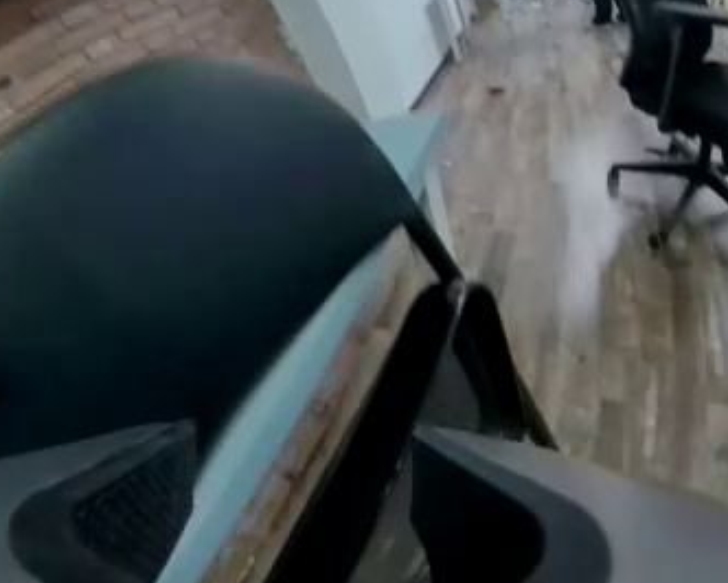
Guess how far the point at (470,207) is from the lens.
Roughly 141.0 cm.
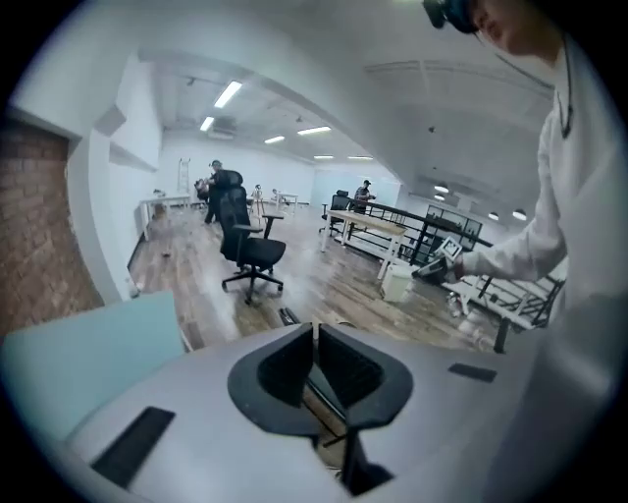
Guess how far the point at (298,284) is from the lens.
Roughly 175.2 cm.
